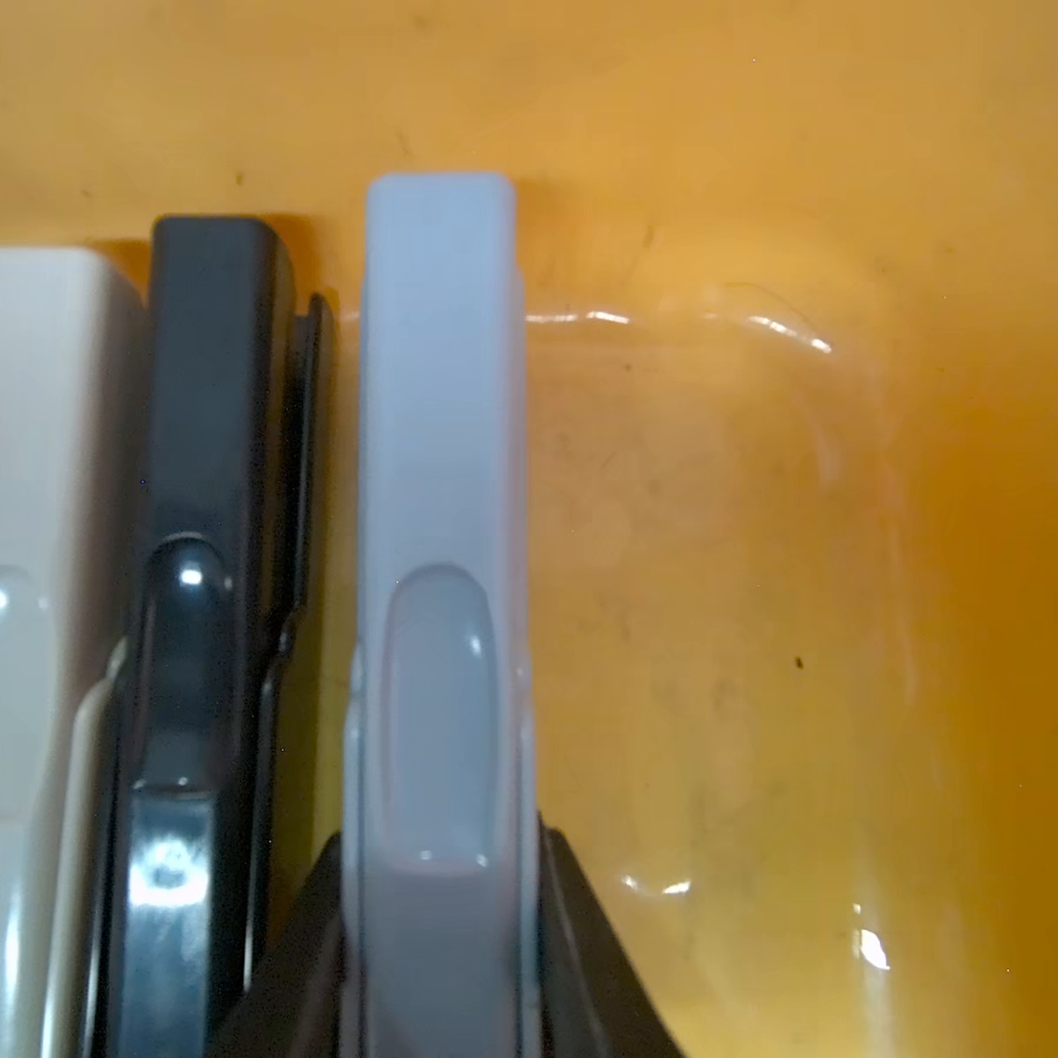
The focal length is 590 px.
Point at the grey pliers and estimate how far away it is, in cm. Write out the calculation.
Position in the image: (438, 512)
Endpoints: (358, 616), (527, 615)
Size in pixels = sqrt((527 - 358)^2 + (616 - 615)^2) = 169 px
Actual size: about 2.5 cm
Depth = focal length * actual size / size in pixels = 590 * 2.5 / 169 = 8.7 cm
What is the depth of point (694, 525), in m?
0.128
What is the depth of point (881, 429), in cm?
12.6
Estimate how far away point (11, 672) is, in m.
0.092
